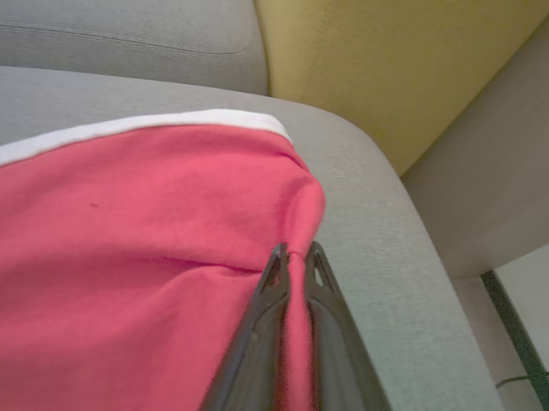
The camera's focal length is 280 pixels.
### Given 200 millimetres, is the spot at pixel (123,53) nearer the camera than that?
No.

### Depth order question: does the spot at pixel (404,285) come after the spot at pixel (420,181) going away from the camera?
No.

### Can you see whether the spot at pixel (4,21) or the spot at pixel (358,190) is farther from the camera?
The spot at pixel (4,21).

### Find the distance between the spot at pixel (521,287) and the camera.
577 millimetres.

